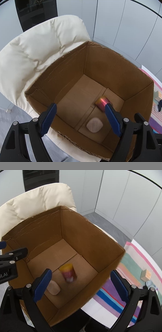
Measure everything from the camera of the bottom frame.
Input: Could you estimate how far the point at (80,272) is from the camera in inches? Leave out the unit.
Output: 14.0
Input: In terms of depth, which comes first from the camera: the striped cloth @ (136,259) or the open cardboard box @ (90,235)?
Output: open cardboard box
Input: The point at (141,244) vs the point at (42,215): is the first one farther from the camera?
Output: yes
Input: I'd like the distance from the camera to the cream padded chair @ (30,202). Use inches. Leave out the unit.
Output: 10.5
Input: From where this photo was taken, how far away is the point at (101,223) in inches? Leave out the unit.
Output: 48.0
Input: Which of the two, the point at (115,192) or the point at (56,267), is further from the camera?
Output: point at (115,192)
